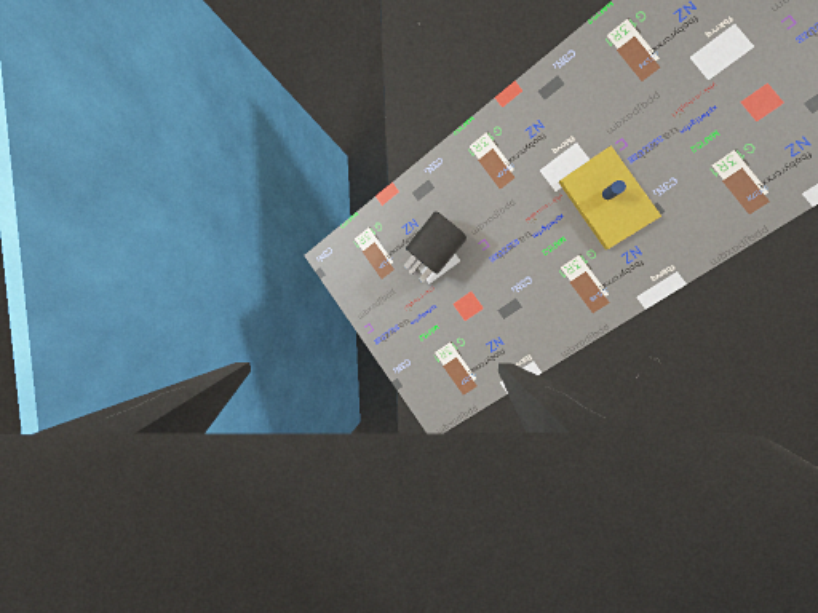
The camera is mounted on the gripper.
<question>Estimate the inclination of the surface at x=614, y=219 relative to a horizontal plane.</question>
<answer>Approximately 0°.</answer>
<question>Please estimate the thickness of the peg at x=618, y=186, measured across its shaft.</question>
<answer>Approximately 0.5 in.</answer>
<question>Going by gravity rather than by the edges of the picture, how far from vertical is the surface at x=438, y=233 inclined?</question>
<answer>Approximately 89°.</answer>
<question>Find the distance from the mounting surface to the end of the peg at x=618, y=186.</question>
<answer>Approximately 0.8 in.</answer>
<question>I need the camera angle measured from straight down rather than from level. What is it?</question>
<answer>Approximately 11°.</answer>
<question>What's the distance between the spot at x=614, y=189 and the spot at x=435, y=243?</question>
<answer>Approximately 6.6 in.</answer>
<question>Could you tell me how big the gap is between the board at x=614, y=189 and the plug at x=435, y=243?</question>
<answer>Approximately 4.2 in.</answer>
